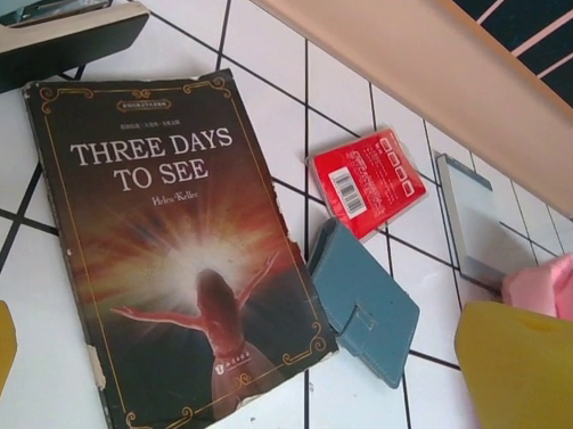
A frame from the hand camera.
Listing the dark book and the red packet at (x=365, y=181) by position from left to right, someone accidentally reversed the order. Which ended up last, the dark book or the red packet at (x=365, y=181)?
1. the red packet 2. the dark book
2.
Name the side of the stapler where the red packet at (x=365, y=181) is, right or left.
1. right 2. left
1.
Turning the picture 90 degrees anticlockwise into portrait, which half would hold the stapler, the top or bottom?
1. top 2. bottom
2.
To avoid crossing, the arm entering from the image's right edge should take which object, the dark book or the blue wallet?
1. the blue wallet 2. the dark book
1.
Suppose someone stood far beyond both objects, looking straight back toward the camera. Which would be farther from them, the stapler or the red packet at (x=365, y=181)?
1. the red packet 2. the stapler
2.
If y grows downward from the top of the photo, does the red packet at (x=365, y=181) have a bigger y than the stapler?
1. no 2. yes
2.
